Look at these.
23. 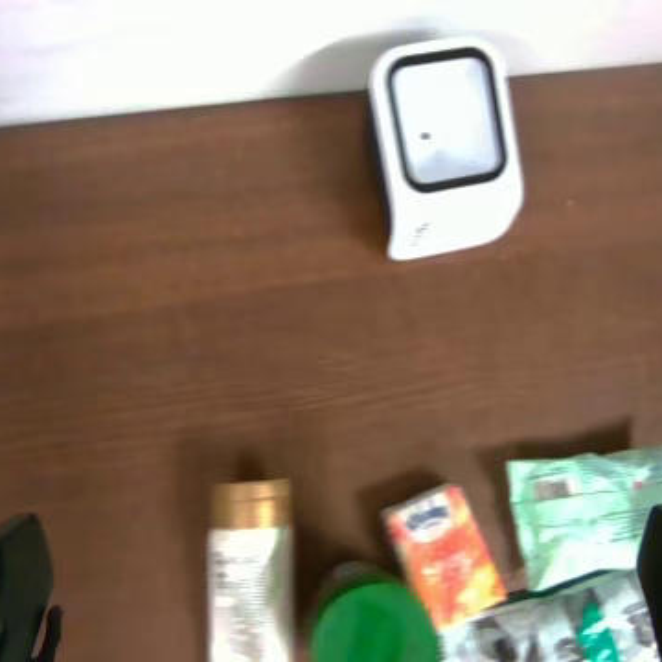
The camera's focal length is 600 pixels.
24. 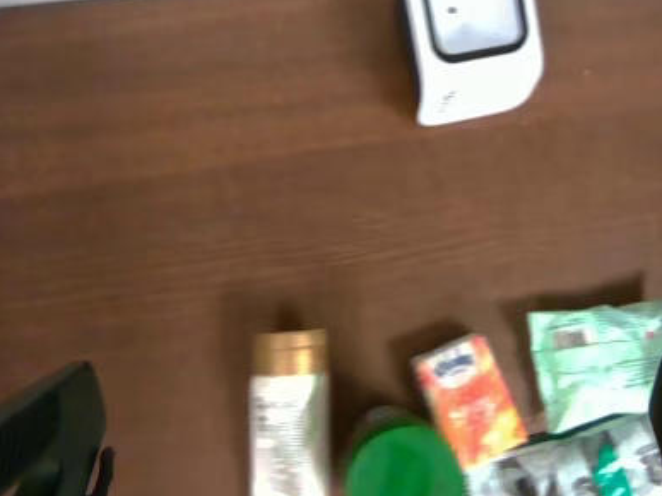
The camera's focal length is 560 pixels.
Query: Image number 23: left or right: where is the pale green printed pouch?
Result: Right
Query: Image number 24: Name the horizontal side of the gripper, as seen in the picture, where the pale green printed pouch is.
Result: Right
